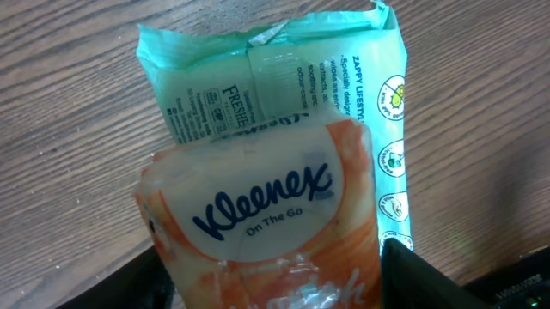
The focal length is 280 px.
Query: Are the gripper and the teal packet aligned to within 1 inch? Write 1 for yes and 0 for no.
Result: 0
Query: Along the approach vector, what's the offset from the TCP to the teal packet? In inches, please. Leave out the unit.
Result: 0.2
